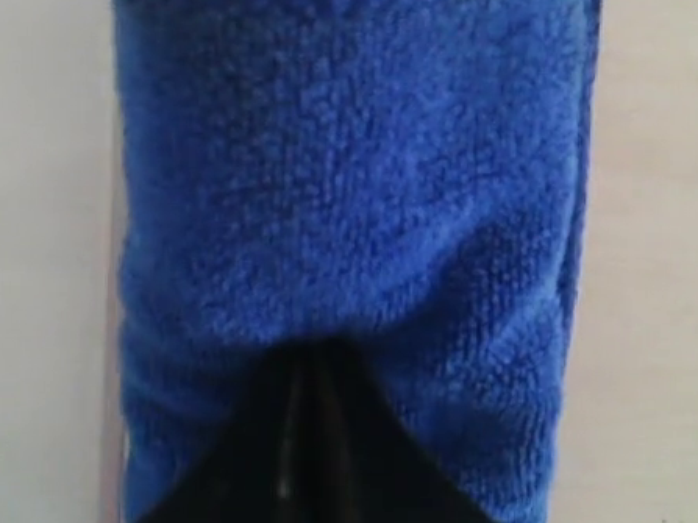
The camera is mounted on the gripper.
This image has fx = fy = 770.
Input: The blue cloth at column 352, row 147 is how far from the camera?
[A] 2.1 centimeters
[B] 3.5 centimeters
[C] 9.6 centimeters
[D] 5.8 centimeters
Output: [C]
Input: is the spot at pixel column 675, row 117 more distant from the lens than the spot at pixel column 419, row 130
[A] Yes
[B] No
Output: [A]
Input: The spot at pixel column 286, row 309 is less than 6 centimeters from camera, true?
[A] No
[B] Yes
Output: [A]
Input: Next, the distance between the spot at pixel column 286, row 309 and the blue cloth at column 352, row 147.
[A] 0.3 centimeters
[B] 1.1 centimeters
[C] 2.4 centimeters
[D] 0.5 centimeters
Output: [C]
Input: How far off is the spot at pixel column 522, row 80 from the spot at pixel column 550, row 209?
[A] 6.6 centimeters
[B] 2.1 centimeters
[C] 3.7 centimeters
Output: [B]
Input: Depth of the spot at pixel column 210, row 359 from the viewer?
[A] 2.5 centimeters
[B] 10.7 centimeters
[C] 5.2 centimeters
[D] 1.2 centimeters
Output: [B]
